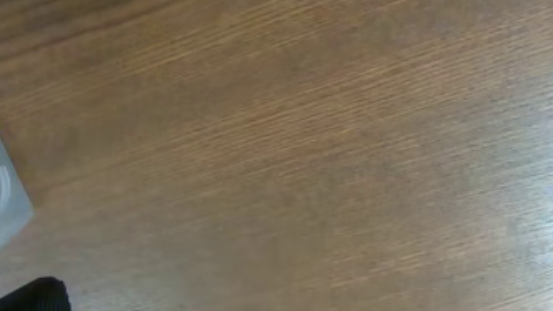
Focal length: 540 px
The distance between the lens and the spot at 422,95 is 276 mm.
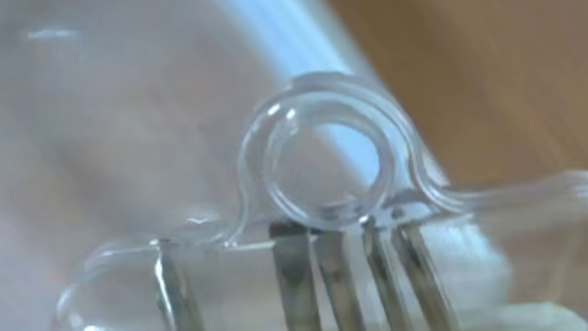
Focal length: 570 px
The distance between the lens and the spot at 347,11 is 333 mm.
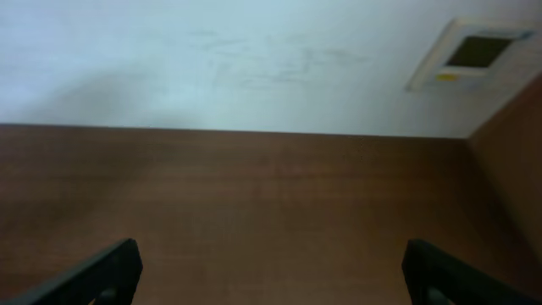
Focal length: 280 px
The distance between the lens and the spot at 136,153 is 491 mm.
